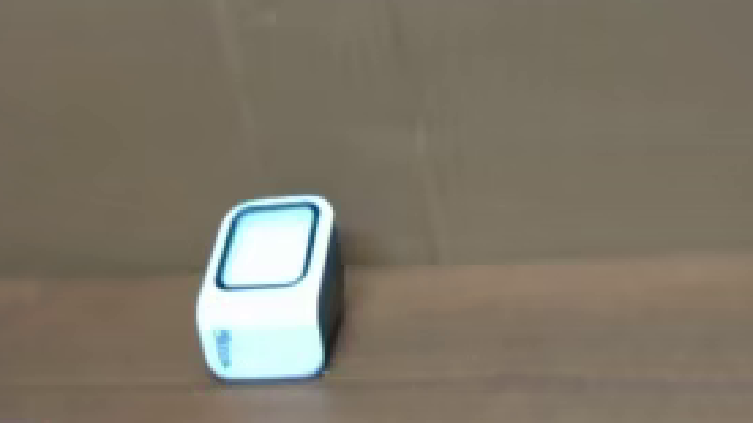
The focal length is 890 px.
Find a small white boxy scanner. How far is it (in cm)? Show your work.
Position in the image: (276, 274)
Opposite edges: (270, 200), (270, 377)
Size in the image = 377 − 200 = 177 px
Real size ≈ 13.7 cm
Distance = focal length × real size / size in the image = 890 × 13.7 / 177 = 68.9 cm
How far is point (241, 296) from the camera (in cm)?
62.4
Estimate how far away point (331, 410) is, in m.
0.590
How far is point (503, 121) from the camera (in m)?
0.678
